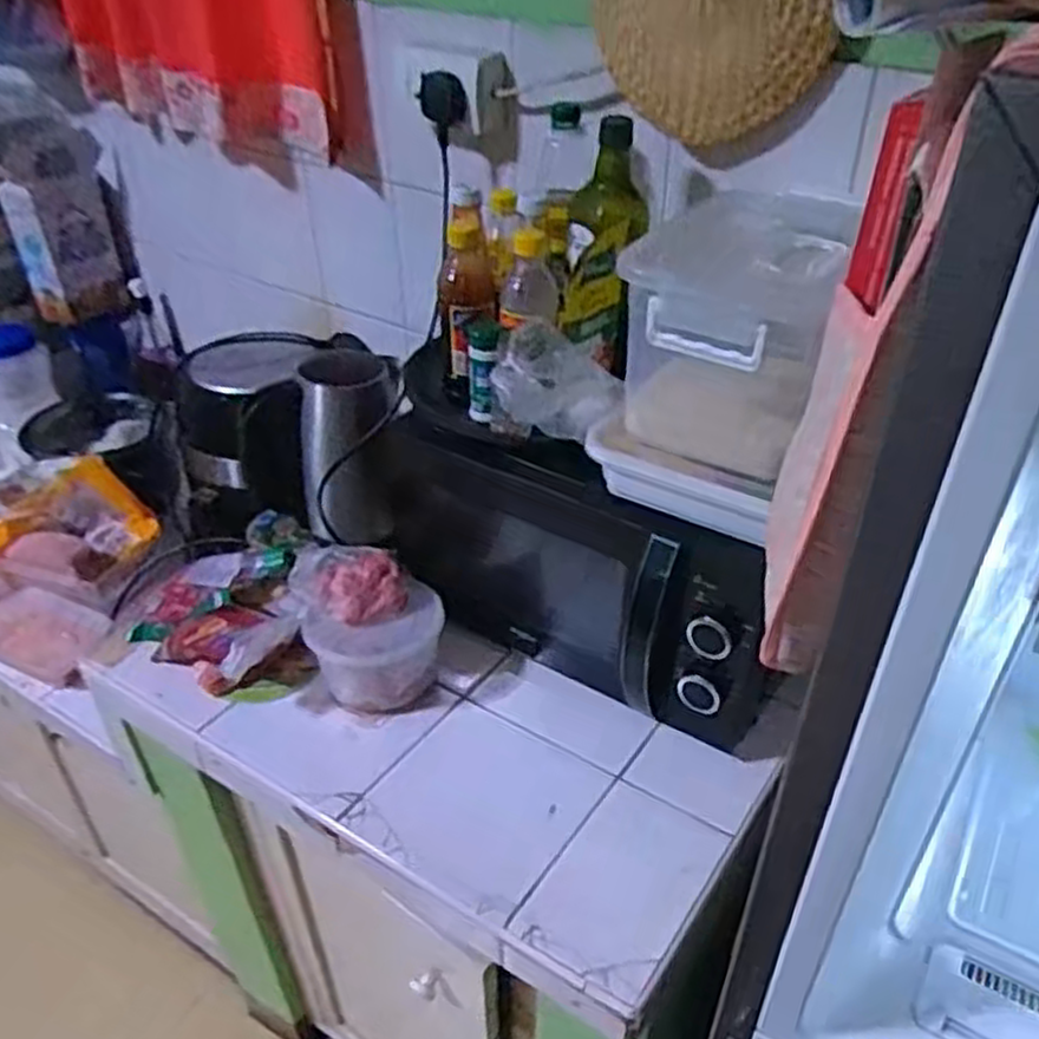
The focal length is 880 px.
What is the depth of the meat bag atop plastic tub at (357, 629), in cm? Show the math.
Endpoints: (367, 547), (367, 714)
True span ≈ 18.5 cm
Span in pixels = 714 − 547 = 167 px
Distance from the camera = focal length × true span / span in pixels = 880 × 18.5 / 167 = 97.5 cm
